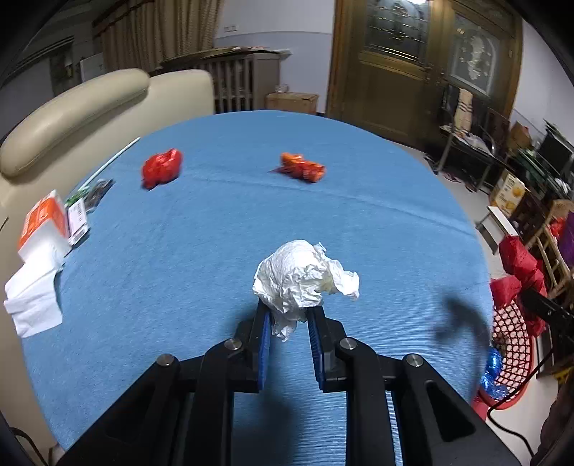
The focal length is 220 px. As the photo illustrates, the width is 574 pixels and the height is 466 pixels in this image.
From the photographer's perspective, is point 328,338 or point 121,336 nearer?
point 328,338

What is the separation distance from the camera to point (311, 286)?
0.312 ft

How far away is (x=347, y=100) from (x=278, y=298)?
2643 mm

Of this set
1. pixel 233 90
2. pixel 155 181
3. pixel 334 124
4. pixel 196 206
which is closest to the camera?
pixel 196 206

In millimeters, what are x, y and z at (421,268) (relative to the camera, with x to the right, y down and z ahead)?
(160, 26, 225)

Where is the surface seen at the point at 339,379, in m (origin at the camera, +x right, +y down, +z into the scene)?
(0.018, 0.046, 0.064)

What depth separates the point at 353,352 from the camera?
72mm

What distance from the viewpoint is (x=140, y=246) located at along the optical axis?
0.764ft

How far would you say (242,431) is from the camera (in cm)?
11.9

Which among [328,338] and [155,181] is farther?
[155,181]

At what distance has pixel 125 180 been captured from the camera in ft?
1.12

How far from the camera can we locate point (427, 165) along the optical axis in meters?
1.82

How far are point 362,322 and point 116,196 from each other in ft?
1.41

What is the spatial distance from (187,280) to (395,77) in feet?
8.68

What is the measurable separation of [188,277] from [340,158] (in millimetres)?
341

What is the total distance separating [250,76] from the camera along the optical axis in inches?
60.01

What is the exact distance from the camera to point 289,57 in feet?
5.82

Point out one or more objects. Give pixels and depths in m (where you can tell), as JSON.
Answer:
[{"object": "crumpled white paper ball", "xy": [303, 283], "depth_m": 0.094}, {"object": "red crumpled wrapper", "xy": [161, 169], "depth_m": 0.297}, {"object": "cream sofa", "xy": [90, 104]}, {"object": "tissue pack", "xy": [43, 222]}, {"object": "orange wrapper", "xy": [301, 169], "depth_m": 0.318}, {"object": "blue table", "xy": [251, 222], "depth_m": 0.264}]
